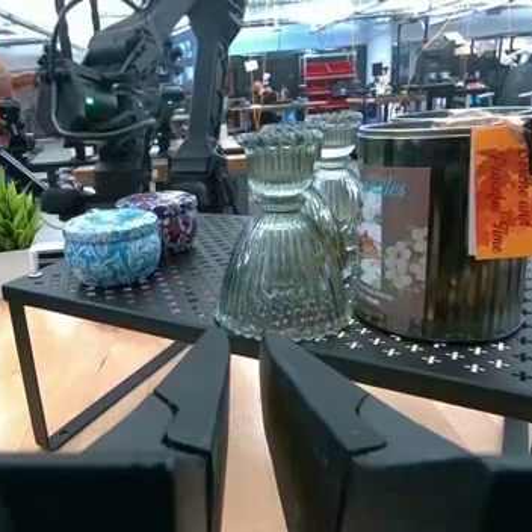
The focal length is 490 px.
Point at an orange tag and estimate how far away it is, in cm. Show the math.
Pixel: (525, 206)
Edges: (522, 130), (522, 256)
Size in pixels = 256 - 130 = 126 px
Actual size ~ 4.6 cm
Distance from the camera = focal length * actual size / size in pixels = 490 * 4.6 / 126 = 17.9 cm
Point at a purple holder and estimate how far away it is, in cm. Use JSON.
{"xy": [171, 204], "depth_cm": 34.0}
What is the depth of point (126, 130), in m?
0.529
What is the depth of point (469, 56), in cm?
335.7
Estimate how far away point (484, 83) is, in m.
3.385
